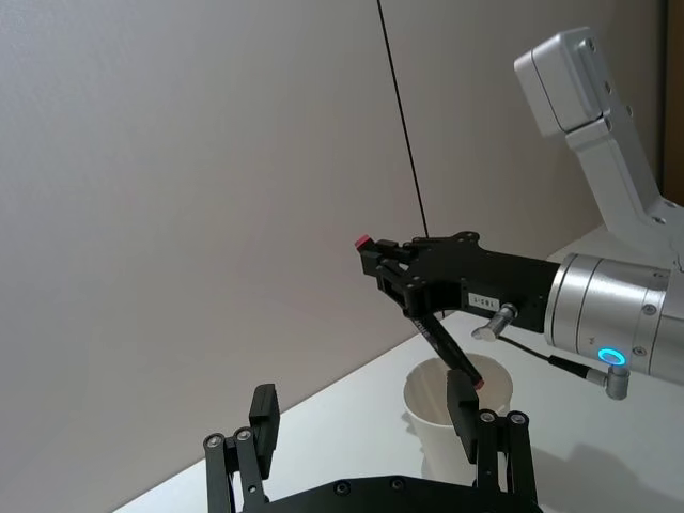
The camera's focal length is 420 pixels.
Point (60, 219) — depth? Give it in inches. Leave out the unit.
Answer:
15.5
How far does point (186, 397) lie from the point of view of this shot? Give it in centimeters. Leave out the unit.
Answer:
48.5
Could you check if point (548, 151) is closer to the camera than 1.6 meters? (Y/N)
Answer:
Y
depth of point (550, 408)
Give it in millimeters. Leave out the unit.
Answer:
440
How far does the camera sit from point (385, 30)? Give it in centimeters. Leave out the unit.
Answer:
51.5
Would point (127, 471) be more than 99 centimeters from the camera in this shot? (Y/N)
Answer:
N
